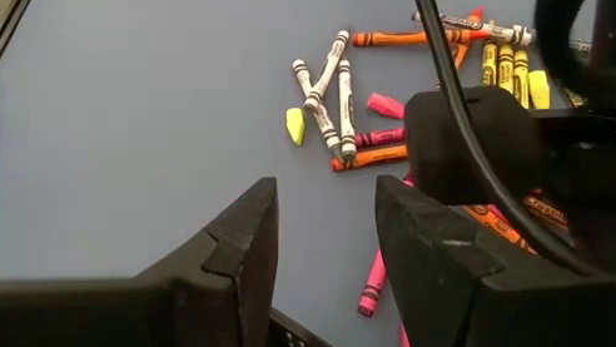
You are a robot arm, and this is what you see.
Input: If the image is revealed gradually from the bottom up, which of the orange crayon at column 376, row 157 or the magenta crayon at column 383, row 104 appears last? Format: JSON
Output: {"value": "the magenta crayon"}
Input: If the image is covered over from the top downward, is the magenta crayon at column 383, row 104 hidden before the orange crayon at column 376, row 157? Format: JSON
Output: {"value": "yes"}
